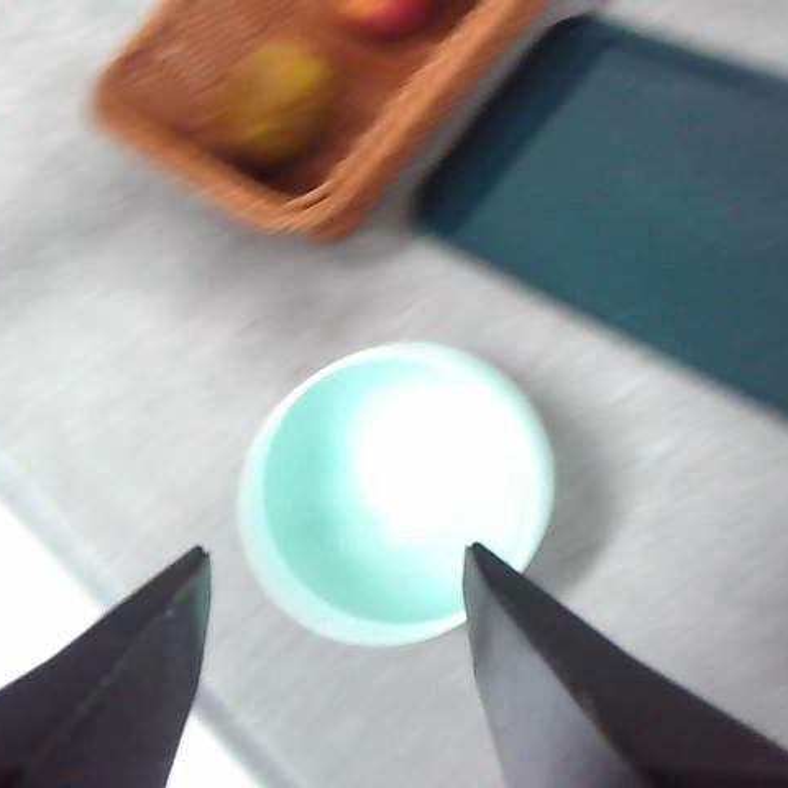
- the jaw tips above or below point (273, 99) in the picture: below
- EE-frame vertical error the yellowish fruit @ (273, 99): up 2.9 inches
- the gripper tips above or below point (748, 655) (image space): above
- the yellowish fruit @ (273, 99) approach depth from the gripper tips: 12.6 inches
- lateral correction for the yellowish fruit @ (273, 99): left
